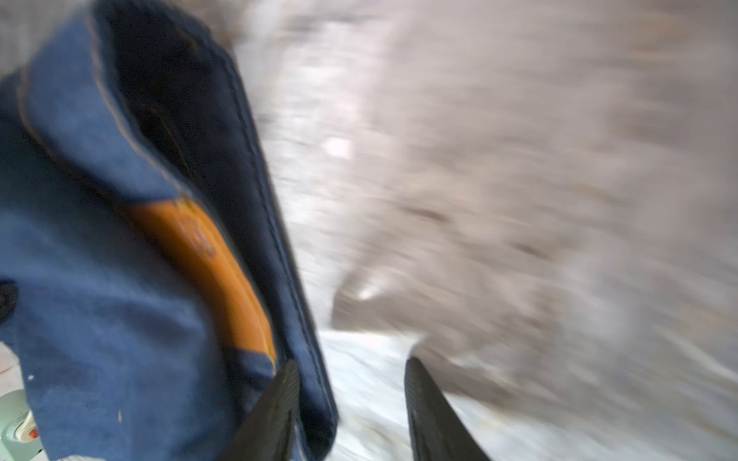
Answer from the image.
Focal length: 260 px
Operator: Does the gap between the lens and the surface at (285, 314) exceed 3 inches?
Robot: Yes.
Operator: Which is the more distant of the surface at (241, 299) and the surface at (624, 345)?
Robot: The surface at (241, 299).
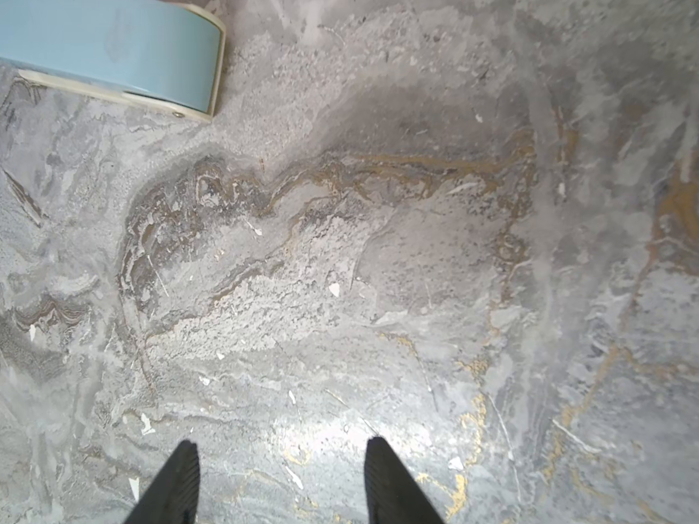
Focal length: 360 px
Operator: Does the gap between the lens and the surface at (135, 81) exceed 11 inches?
Robot: No.
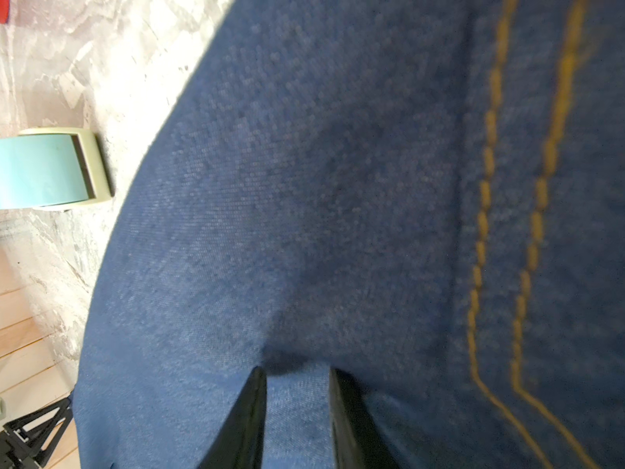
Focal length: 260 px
Operator: Does the gap between the lens and the surface at (94, 75) exceed 3 inches?
Robot: Yes.
